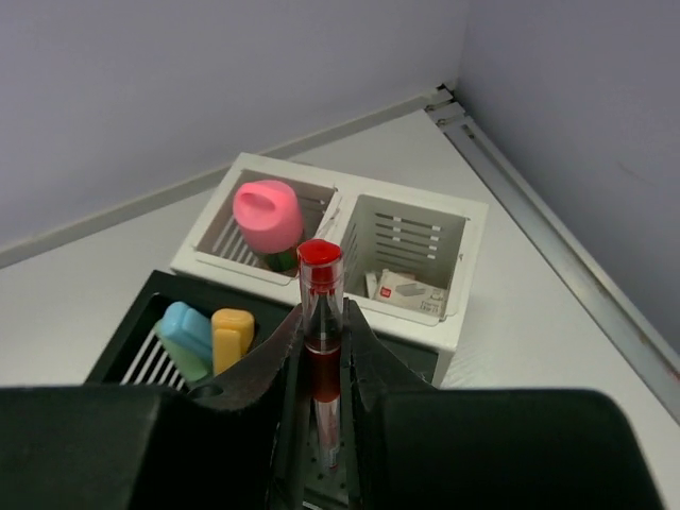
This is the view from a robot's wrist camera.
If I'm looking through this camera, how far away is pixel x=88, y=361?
Around 377 millimeters.

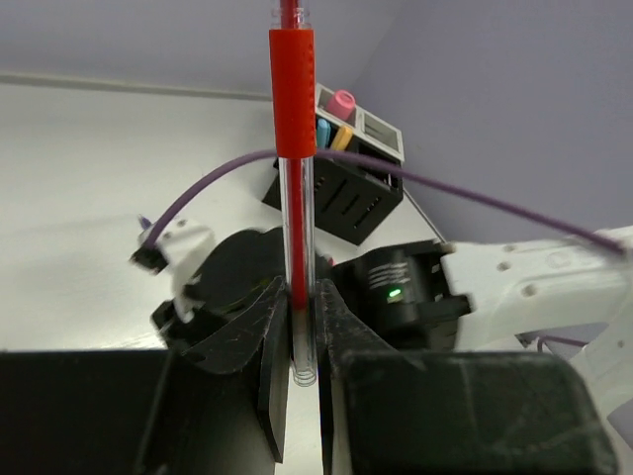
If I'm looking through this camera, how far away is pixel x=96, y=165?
Around 508 millimeters.

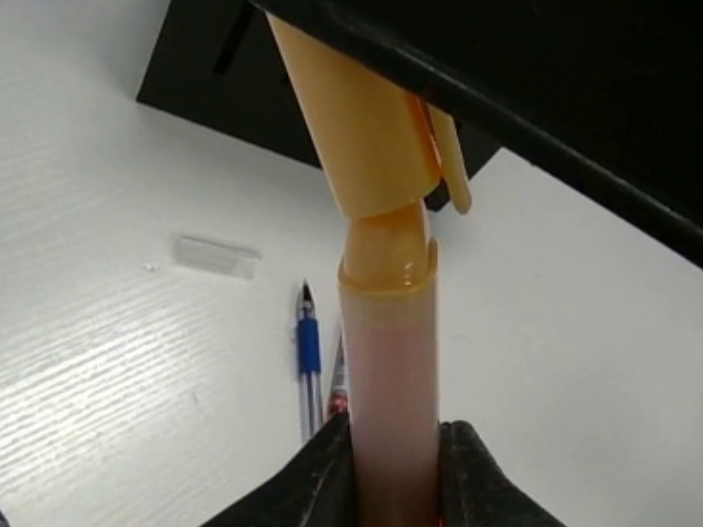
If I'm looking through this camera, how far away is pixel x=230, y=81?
Around 398 millimeters.

